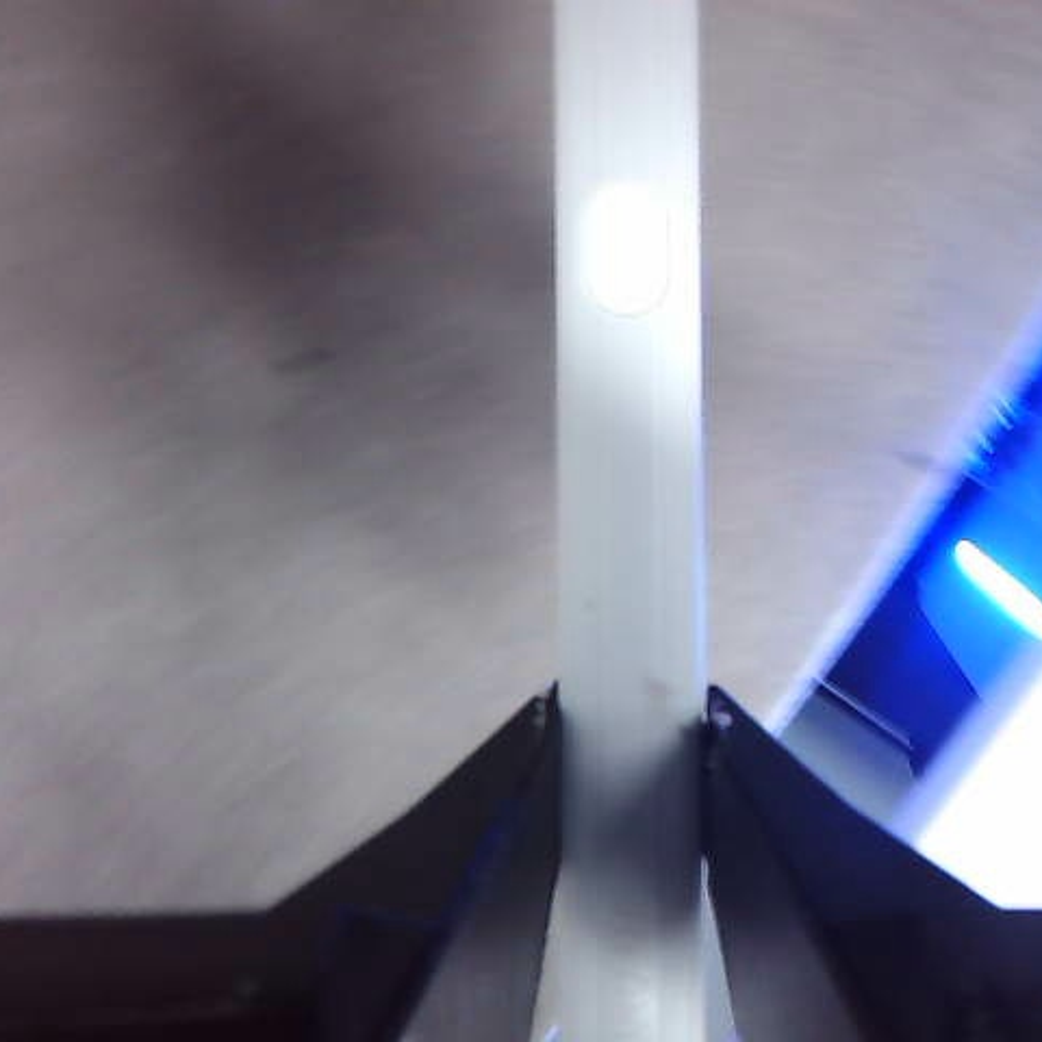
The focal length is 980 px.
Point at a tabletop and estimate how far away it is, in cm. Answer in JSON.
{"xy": [205, 435], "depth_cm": 25.9}
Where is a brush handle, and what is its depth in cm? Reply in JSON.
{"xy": [626, 435], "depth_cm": 11.4}
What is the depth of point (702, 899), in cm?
11.8
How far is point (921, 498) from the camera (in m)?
0.250
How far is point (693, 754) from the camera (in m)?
0.115
